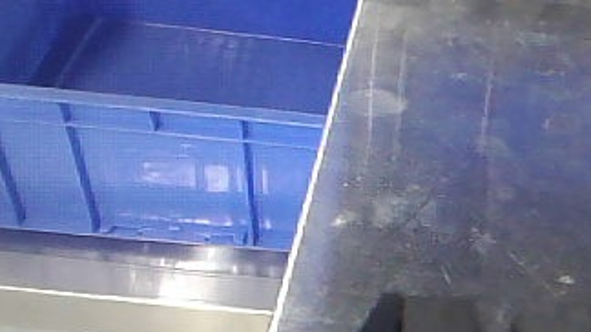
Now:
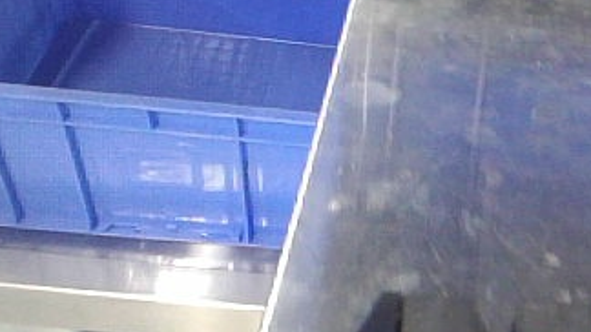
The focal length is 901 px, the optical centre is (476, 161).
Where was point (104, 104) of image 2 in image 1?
[106, 106]
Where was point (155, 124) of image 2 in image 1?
[158, 126]
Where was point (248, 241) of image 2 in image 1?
[253, 244]
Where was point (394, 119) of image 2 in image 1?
[402, 129]
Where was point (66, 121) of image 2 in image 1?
[68, 122]
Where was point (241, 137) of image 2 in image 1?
[245, 139]
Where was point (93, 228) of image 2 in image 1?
[96, 230]
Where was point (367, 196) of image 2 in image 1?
[373, 211]
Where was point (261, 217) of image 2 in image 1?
[266, 220]
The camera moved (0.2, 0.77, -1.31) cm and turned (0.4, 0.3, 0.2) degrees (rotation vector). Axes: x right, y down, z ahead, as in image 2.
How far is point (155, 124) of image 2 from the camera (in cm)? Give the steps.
Same point in image 1: (158, 126)
Lens distortion: small
With the camera's turn undone = (158, 126) rotated by (-0.4, -0.3, -0.2) degrees = (153, 133)
Shift in y = 133 - 124 = 9 px, too small to triangulate
Estimated depth: about 73.2 cm
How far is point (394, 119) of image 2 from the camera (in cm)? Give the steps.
Same point in image 1: (402, 129)
Lens distortion: small
With the camera's turn undone = (402, 129) rotated by (-0.4, -0.3, -0.2) degrees = (397, 136)
Shift in y = 136 - 119 = 17 px
Pixels from centre = 136 - 161 = -25 px
Depth = (focal length * move down - pixels from centre * move ahead) / shift = (901 * 0.77 - (-25) * (-1.31)) / 17 = (693.77 - 32.75) / 17 = 661.02 / 17 = 38.9 cm
